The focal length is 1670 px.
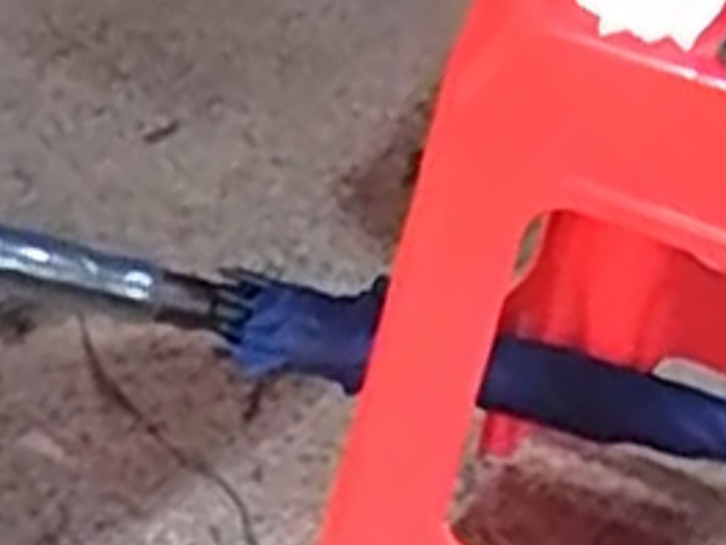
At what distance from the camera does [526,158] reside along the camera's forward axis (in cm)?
79.1

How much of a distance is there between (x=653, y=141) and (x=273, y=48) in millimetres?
1030

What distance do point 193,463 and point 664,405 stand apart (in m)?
0.352

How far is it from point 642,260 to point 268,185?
0.461 metres

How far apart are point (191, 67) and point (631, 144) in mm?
995

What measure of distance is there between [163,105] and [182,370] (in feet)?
1.288

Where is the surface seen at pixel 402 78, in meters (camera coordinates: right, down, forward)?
(0.041, -0.198, 1.699)

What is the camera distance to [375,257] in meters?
1.434

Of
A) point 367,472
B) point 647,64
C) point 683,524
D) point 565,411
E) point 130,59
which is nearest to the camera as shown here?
point 647,64

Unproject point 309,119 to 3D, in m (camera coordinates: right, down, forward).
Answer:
(-0.052, -0.148, 1.622)

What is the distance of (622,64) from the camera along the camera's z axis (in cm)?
74.5

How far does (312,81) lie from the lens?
1.688m

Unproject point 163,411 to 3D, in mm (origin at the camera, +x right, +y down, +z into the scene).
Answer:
(-145, 101, 1256)

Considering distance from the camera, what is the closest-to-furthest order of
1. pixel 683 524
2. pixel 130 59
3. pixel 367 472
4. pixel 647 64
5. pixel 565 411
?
pixel 647 64
pixel 367 472
pixel 565 411
pixel 683 524
pixel 130 59

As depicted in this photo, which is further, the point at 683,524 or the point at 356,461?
the point at 683,524

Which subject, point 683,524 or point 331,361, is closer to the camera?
point 331,361

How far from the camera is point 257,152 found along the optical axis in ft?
5.127

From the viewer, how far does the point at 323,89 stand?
5.544ft

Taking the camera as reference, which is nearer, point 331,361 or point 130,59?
point 331,361

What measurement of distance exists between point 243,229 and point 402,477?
1.999 ft

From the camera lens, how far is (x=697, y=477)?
1.249m

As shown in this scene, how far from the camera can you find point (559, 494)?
1207 mm

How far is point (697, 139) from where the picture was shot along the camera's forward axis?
746mm
